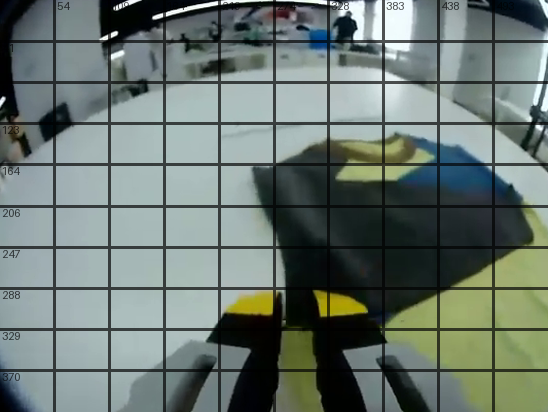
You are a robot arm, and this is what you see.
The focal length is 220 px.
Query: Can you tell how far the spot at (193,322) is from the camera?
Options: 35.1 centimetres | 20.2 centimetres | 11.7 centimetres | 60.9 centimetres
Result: 11.7 centimetres
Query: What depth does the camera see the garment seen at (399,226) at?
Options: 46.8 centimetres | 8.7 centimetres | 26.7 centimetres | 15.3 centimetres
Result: 15.3 centimetres
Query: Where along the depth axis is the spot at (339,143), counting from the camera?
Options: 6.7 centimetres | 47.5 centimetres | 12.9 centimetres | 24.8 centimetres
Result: 24.8 centimetres
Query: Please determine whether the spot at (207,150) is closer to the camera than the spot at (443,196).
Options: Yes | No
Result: No
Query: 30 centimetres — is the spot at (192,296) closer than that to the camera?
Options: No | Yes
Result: Yes
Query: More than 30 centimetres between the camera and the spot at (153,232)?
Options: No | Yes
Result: No
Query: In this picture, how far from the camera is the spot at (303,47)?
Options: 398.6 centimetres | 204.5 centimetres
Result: 204.5 centimetres
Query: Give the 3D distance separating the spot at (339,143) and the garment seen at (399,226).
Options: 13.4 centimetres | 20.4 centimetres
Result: 13.4 centimetres
